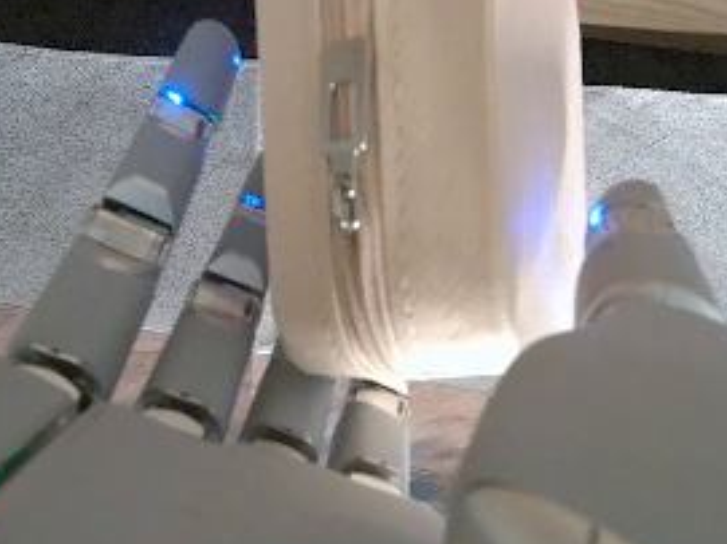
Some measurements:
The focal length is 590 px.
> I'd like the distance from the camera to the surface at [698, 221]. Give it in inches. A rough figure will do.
19 in, roughly.
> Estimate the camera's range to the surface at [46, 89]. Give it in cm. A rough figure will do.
Somewhere near 44 cm.
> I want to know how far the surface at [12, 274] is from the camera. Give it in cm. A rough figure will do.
The camera is 43 cm from the surface at [12, 274].
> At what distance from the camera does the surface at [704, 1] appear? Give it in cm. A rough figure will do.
Its depth is about 46 cm.
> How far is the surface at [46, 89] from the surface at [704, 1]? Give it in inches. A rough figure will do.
Roughly 20 in.
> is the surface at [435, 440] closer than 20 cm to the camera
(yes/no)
no
